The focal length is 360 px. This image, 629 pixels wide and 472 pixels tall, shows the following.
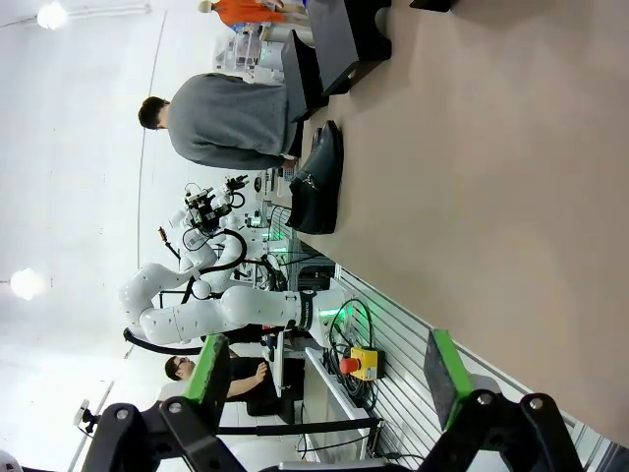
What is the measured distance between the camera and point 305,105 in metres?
0.925

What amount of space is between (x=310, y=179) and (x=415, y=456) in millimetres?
657

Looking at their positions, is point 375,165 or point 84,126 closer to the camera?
point 375,165

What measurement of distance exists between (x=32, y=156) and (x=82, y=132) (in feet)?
3.012

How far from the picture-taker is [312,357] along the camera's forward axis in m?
1.256

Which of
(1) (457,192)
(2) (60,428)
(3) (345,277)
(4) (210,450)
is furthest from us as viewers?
(2) (60,428)

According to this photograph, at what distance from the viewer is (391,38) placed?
0.545 metres

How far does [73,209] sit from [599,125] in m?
5.521

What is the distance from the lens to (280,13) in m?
3.460

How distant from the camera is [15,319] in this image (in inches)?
156.48

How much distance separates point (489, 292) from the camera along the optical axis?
324mm

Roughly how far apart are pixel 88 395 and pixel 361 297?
3575 millimetres

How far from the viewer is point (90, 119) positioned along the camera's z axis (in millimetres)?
4290

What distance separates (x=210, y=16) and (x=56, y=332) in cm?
542.7

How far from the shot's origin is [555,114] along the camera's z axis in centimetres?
23.8

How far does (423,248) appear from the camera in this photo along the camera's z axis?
45.5cm

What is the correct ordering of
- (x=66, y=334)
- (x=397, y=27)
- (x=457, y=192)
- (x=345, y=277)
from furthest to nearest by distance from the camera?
(x=66, y=334)
(x=345, y=277)
(x=397, y=27)
(x=457, y=192)

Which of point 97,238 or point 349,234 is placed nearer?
point 349,234

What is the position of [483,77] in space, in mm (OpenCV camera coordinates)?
(182, -181, 328)

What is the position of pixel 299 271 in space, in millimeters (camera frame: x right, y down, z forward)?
(-98, 171, 2151)

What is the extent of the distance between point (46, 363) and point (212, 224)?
4097 mm

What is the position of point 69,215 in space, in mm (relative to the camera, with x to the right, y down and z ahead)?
(-3540, -399, 4262)

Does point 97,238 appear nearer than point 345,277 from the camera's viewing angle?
No
